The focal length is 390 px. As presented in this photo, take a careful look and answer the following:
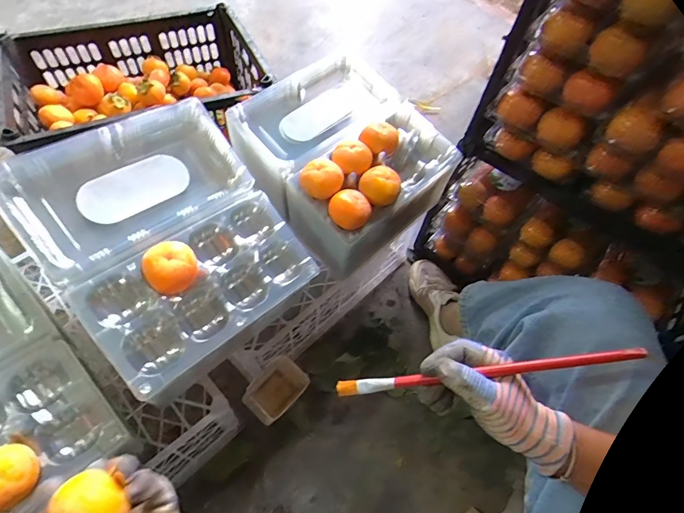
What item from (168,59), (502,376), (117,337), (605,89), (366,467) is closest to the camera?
(502,376)

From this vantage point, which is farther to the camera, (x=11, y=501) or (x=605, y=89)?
(x=605, y=89)

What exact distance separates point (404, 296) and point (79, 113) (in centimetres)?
80.3

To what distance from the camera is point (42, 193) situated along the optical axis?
434mm

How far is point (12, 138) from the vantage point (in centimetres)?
61.9

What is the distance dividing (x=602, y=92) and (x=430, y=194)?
0.910ft

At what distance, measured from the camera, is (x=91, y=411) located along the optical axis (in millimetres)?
429

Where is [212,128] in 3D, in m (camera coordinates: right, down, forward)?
(-0.181, -0.178, 0.538)

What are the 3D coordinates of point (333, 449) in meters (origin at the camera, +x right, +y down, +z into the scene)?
(-0.015, 0.345, 0.689)

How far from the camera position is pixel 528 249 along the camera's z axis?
2.372 ft

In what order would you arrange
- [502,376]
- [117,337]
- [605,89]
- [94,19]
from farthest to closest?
[94,19]
[605,89]
[117,337]
[502,376]

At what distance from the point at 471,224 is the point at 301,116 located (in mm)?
384

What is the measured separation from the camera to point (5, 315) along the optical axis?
45.7 cm

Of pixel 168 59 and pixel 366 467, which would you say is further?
pixel 168 59

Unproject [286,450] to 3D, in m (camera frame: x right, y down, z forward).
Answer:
(-0.098, 0.341, 0.676)

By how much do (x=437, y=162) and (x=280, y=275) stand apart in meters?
0.319

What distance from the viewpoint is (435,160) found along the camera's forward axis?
63.2 cm

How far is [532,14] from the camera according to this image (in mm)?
451

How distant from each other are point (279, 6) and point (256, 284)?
136.8 centimetres

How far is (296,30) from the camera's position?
1368 millimetres

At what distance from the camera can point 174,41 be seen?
0.889 metres

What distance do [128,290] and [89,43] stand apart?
0.697 meters

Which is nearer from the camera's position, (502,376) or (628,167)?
(502,376)
